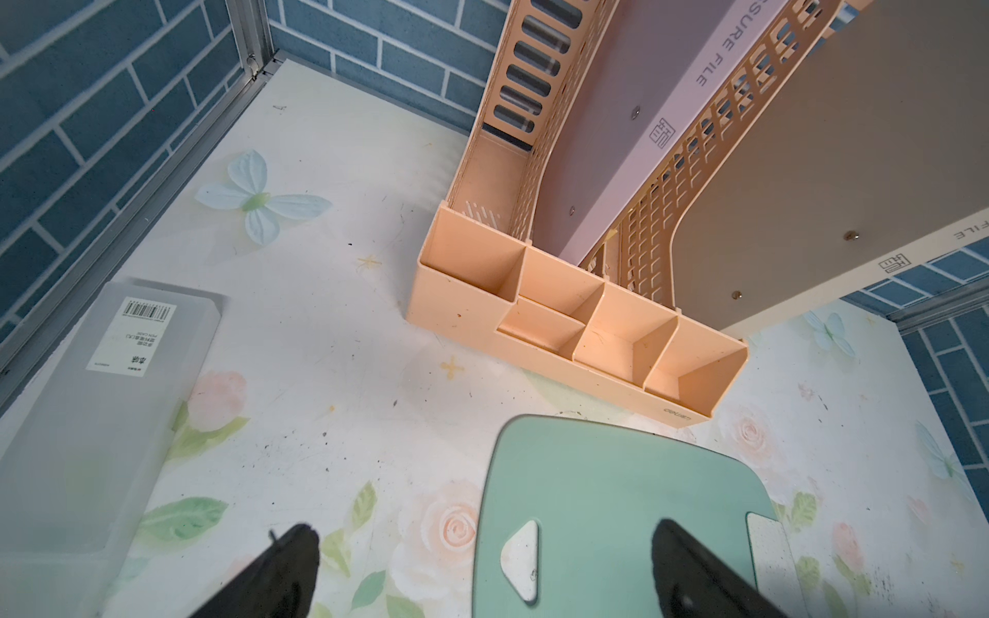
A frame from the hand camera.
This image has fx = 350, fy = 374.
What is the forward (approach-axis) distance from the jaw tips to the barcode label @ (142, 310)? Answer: 17.8 cm from the fingertips.
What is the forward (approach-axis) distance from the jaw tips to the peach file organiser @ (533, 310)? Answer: 23.4 cm from the fingertips.
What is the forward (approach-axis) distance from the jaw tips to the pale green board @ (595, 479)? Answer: 17.8 cm from the fingertips.
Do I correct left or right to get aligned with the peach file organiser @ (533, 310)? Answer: The peach file organiser @ (533, 310)? right.
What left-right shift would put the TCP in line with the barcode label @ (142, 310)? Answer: Looks like 25.7 cm to the left.
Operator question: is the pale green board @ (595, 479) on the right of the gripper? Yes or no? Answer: Yes
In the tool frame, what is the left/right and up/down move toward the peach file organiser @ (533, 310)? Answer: It's 4.7 cm to the right and 4.3 cm down in the gripper's frame.
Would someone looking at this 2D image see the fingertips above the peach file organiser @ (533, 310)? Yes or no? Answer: No.
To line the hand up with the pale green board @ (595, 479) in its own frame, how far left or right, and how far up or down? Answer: To line the gripper up with the pale green board @ (595, 479) in its own frame, it should move 10.9 cm to the right and 18.6 cm down.
